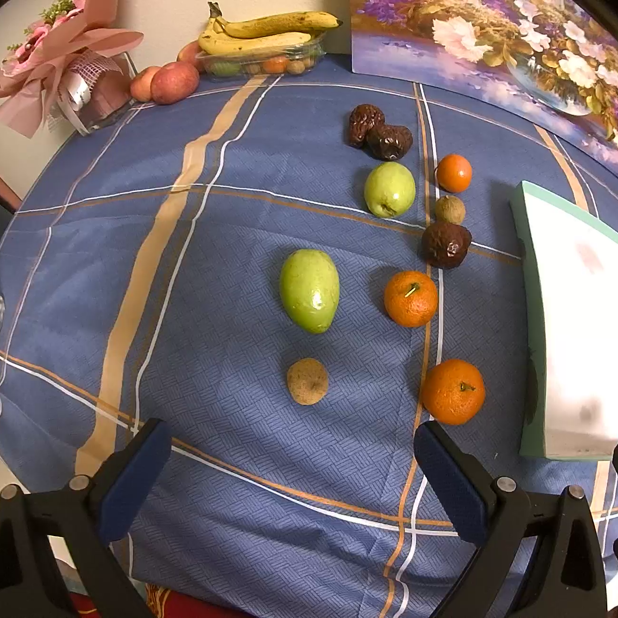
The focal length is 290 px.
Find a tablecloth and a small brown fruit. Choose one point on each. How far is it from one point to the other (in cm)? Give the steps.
Tablecloth: at (189, 266), depth: about 21.4 cm
Small brown fruit: at (307, 381), depth: about 16.3 cm
Difference in the image plane: about 11.8 cm
Depth difference = 21.4 - 16.3 = 5.1 cm
Total distance = sqrt(difference in the image plane^2 + depth difference^2) = sqrt(11.8^2 + 5.1^2) = 12.9 cm
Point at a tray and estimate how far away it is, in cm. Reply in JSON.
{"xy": [528, 333], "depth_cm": 16.3}
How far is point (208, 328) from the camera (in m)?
0.197
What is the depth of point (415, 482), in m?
0.151
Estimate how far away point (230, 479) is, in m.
0.165
